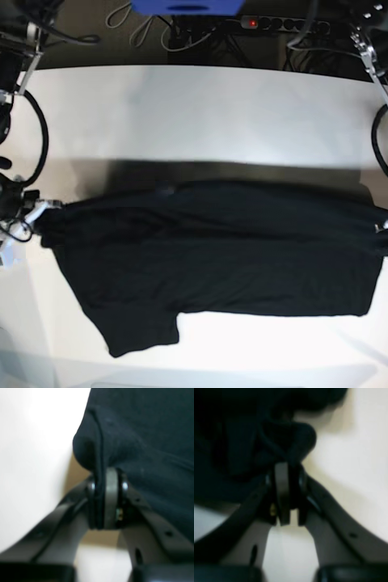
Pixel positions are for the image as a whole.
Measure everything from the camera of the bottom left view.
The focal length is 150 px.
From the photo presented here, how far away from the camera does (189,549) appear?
0.053m

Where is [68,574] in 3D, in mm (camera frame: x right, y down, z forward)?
(-8, 24, 40)

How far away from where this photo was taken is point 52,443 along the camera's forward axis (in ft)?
0.728

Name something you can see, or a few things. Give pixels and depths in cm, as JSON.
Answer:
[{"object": "black t-shirt", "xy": [184, 454], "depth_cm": 19.3}]

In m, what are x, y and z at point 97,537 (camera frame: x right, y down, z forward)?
(0.001, 0.075, 0.207)

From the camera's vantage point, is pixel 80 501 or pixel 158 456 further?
pixel 158 456

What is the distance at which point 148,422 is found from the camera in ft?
0.663

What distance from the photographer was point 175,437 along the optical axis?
198 mm

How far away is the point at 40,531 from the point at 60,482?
157 mm

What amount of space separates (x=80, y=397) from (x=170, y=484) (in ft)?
0.609

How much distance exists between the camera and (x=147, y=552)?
67mm

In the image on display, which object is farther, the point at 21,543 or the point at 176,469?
the point at 176,469

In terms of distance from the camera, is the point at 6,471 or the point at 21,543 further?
the point at 6,471

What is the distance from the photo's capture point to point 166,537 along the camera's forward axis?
2.33 inches

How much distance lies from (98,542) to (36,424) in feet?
0.644

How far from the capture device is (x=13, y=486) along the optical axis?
0.215 meters

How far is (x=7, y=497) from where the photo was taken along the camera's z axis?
0.701 feet

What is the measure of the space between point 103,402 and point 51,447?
99 millimetres
